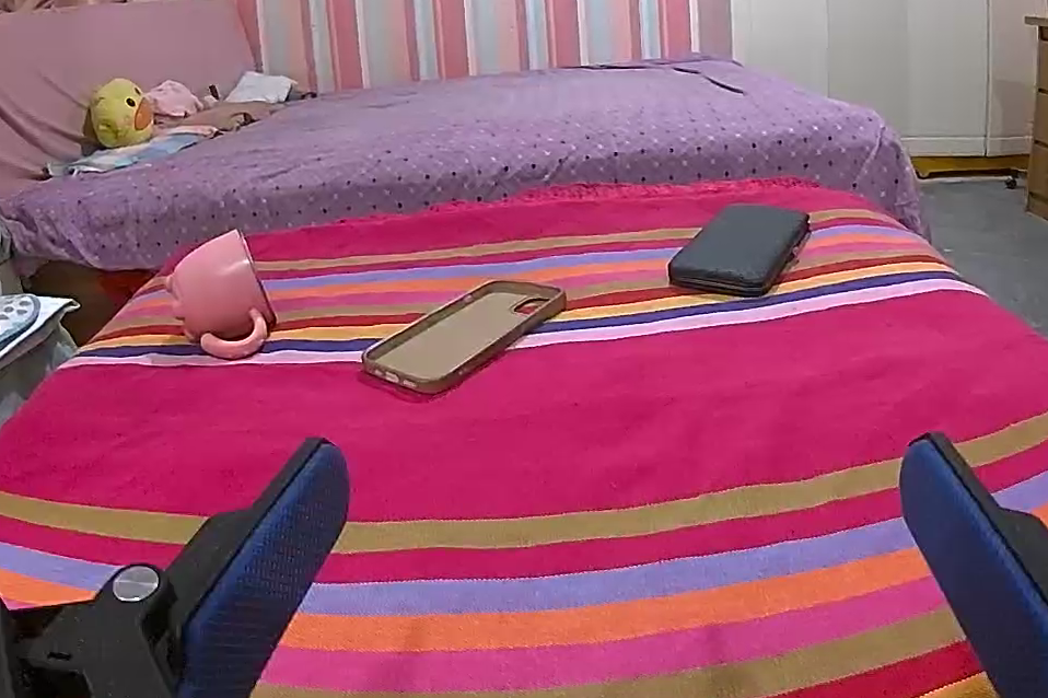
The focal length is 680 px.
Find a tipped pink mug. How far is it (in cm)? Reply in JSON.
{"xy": [220, 294], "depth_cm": 42.8}
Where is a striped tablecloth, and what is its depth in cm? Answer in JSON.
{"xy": [575, 466], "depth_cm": 31.1}
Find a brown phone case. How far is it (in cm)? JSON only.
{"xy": [463, 333], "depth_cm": 45.5}
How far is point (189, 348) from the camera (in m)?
0.431
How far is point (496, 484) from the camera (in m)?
0.301
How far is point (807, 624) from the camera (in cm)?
21.6
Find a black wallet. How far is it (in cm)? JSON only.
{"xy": [738, 246], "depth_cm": 52.9}
